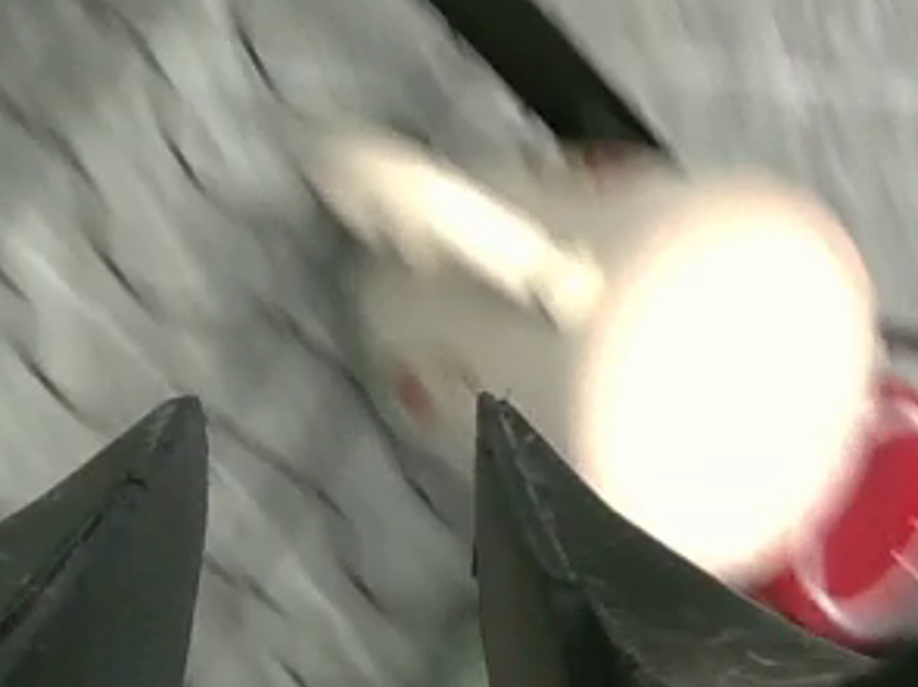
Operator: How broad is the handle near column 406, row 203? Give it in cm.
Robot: 2.1 centimetres
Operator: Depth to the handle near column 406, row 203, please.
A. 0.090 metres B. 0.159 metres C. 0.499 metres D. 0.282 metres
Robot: D
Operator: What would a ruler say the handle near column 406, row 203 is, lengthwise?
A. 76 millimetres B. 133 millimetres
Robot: A
